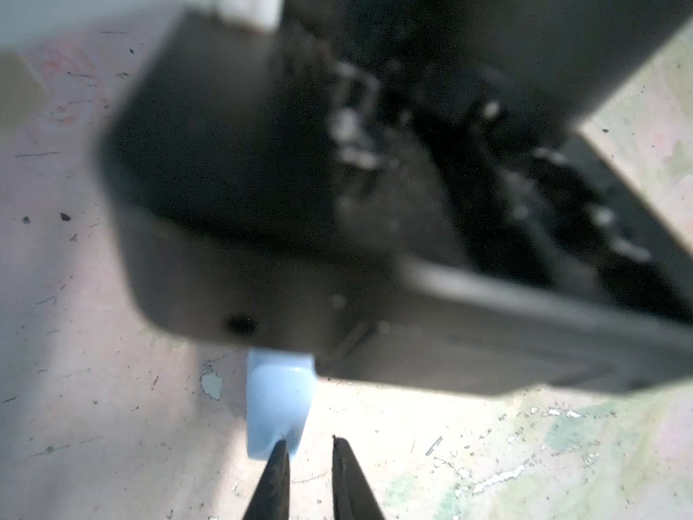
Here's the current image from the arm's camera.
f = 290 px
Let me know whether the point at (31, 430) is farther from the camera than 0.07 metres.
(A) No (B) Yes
(B) Yes
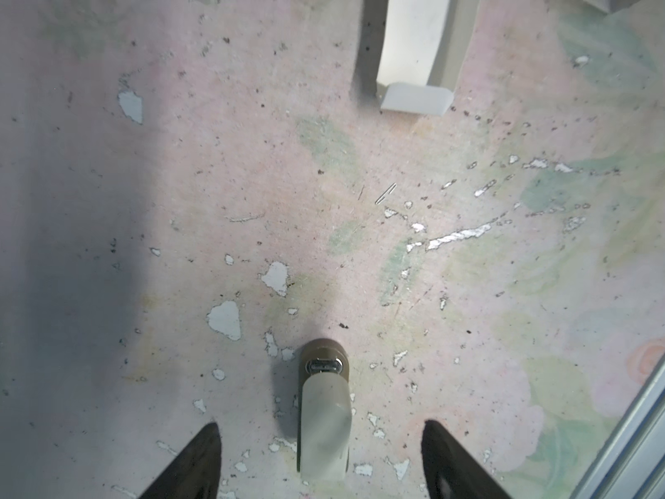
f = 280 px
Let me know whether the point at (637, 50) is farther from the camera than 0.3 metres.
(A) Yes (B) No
(B) No
